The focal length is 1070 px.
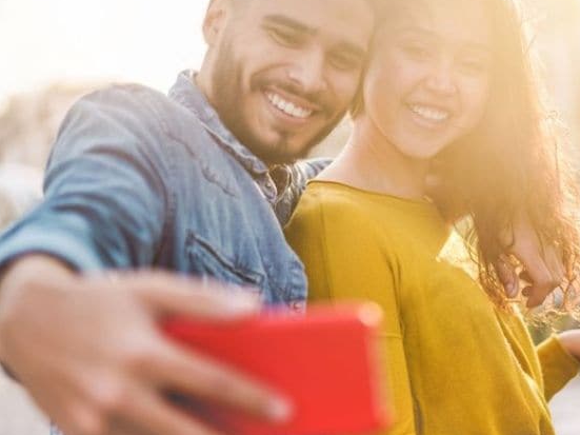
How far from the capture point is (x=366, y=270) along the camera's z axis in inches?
71.7

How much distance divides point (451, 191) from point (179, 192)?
43.7 inches

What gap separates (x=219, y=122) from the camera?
157 cm

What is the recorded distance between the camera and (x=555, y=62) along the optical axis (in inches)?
1468

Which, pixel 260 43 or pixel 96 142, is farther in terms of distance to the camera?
pixel 260 43

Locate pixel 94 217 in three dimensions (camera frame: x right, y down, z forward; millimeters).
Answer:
(-177, 0, 973)

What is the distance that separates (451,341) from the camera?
6.18 feet

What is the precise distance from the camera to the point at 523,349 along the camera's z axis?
83.3 inches

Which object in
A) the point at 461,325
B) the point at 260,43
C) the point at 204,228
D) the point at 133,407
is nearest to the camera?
the point at 133,407

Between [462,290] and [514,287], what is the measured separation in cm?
23

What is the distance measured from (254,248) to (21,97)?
61879 mm

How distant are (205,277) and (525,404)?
0.85 metres

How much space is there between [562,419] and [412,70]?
5.09 metres

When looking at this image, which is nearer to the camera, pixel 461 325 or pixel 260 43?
pixel 260 43

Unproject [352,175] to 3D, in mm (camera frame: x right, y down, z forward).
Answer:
(121, -82, 2081)

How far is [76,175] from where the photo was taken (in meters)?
1.02

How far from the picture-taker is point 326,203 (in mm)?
1896

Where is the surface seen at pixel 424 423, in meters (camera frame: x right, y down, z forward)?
(0.24, 0.36, 1.88)

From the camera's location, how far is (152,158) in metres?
1.18

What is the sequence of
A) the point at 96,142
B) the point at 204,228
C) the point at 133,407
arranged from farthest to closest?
the point at 204,228 > the point at 96,142 > the point at 133,407

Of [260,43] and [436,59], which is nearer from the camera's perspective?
[260,43]

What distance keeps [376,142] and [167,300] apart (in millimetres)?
1417

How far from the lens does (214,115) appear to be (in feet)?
5.14
